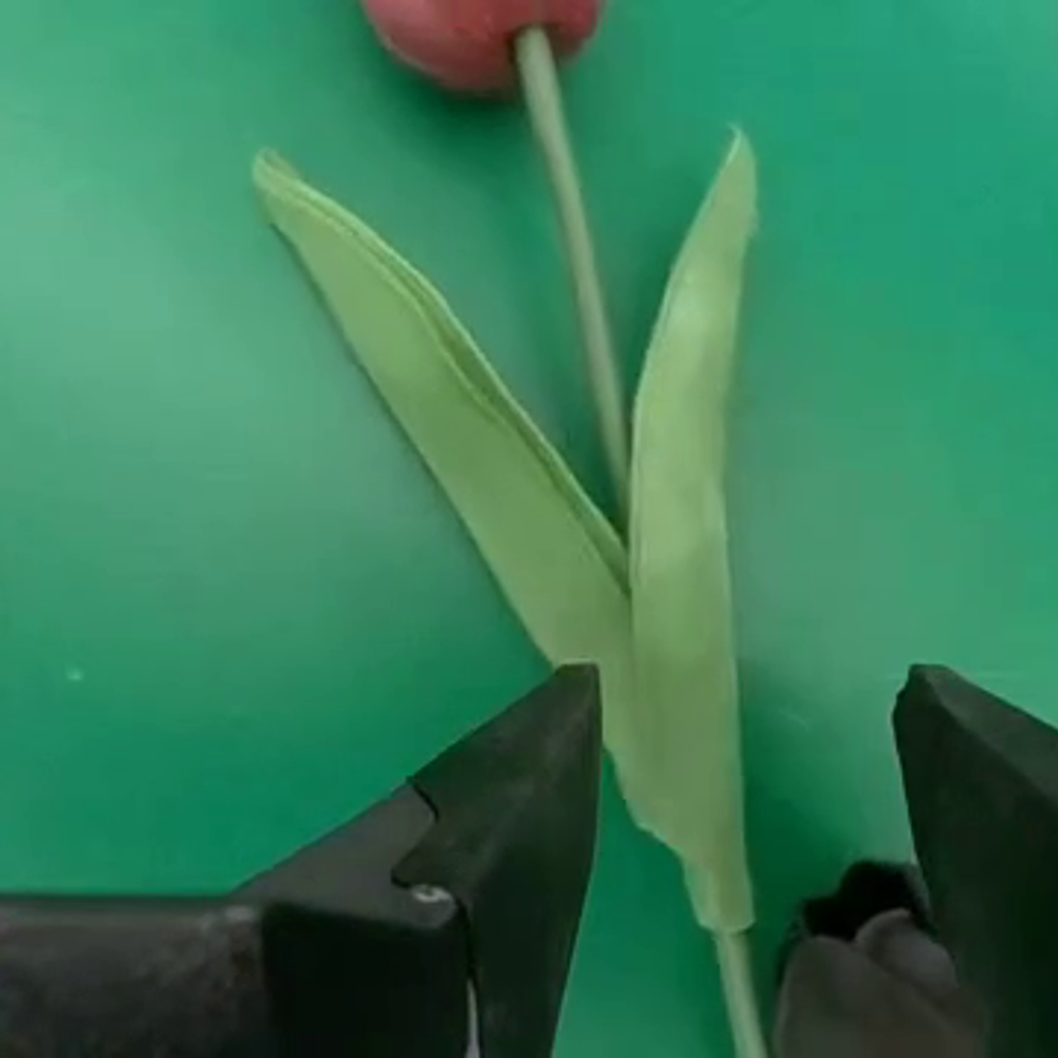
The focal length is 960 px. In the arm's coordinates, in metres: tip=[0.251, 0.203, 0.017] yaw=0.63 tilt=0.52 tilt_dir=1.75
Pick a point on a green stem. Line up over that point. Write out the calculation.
Green stem: at (530, 45)
Where the gripper would land: (688, 698)
Gap right in the picture ≈ -0.023 m
Gap up in the picture ≈ 0.081 m
Picture right, in the arm's axes = (cos(yaw), sin(yaw)) = (cos(0.63), sin(0.63)) = (0.808, 0.589)
Picture up, in the arm's axes = (-sin(yaw), cos(yaw)) = (-0.589, 0.808)
Move = gap right * picture right + gap up * picture up = -0.023 * (0.808, 0.589) + 0.081 * (-0.589, 0.808) = (-0.066, 0.052) m
Goal = tip + move = (0.251, 0.203) + (-0.066, 0.052) = (0.185, 0.255) m
Length of the move = sqrt((-0.066)^2 + 0.052^2) = 0.084 m
Lined up before moving (within 0.02 m)? 0.084 >= 0.02, so no
